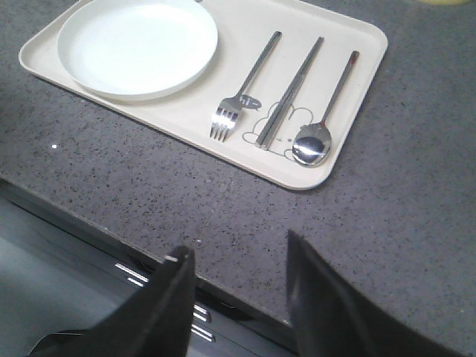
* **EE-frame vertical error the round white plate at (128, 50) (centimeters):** up 5.1
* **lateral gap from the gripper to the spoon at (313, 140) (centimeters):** right 7.3
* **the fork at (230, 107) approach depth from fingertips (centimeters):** 28.4
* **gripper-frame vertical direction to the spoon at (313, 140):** down
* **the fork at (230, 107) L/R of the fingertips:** left
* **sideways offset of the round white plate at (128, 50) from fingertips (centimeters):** left 13.3
